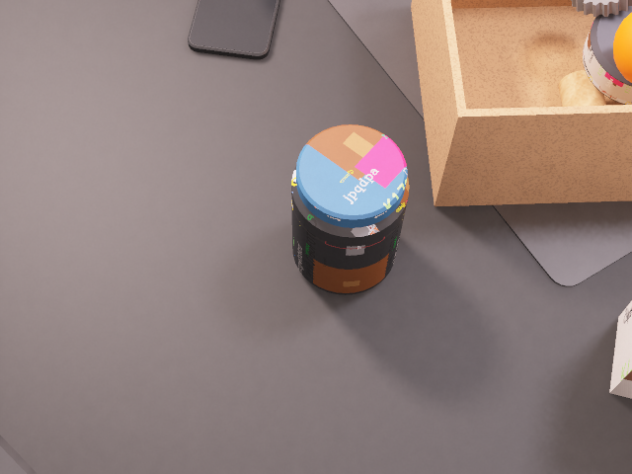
In camera coordinates, the spot at pixel column 489, row 90 has a depth of 29.7 inches.
Comparing the spot at pixel column 490, row 85 and the spot at pixel column 501, row 163, the more distant object is the spot at pixel column 490, row 85.
The distance of the spot at pixel column 629, row 16 from the jar at column 348, row 208 is about 10.0 inches.
Seen from the camera, the spot at pixel column 429, row 86 lies at a depth of 28.1 inches.
